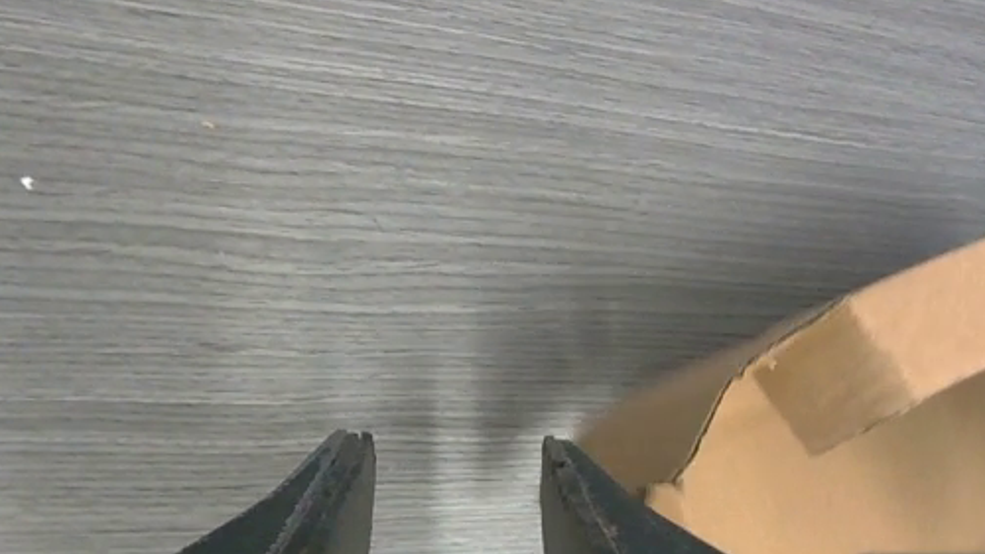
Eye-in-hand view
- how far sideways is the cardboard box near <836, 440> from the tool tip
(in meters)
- 0.079m right, roughly.
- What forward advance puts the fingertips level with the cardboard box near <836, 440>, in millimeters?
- Something like 7mm.
